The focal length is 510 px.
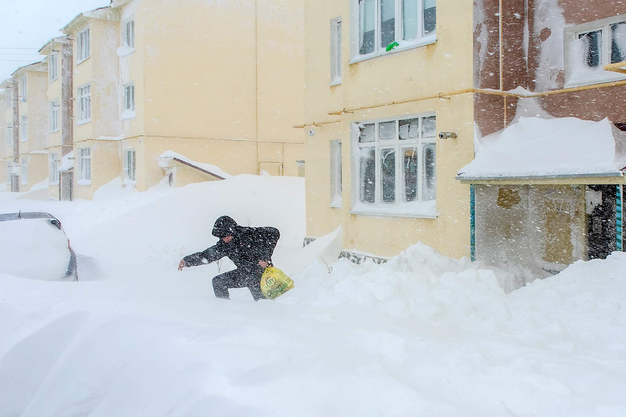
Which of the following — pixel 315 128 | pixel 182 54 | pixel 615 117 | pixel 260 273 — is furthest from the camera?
pixel 182 54

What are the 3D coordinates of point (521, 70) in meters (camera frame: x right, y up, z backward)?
(3.53, 2.34, -8.63)

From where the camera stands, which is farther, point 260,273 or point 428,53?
point 428,53

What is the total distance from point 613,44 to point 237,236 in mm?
6371

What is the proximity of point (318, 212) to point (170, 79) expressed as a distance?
31.4ft

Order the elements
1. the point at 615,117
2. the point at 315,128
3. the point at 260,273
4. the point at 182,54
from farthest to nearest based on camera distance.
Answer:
1. the point at 182,54
2. the point at 315,128
3. the point at 615,117
4. the point at 260,273

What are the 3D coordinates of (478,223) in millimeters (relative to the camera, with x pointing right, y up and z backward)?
(2594, -235, -8031)

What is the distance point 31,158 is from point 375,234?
29.6 m

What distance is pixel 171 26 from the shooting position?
1825 centimetres

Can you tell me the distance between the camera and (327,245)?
1023 cm

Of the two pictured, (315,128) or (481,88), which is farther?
(315,128)

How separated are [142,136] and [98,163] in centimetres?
356

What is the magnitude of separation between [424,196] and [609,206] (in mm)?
2835

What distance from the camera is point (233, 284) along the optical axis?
618 centimetres

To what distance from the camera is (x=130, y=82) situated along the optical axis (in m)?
19.1

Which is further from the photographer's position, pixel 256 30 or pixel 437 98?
pixel 256 30

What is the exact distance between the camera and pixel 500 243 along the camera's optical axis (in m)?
8.45

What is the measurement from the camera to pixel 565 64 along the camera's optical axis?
816cm

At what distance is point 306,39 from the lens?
40.1 ft

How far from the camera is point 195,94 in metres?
18.8

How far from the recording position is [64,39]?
23.6 metres

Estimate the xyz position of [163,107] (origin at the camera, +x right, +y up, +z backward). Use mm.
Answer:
(-5306, 3577, -18141)

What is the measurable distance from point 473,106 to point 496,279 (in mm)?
2760
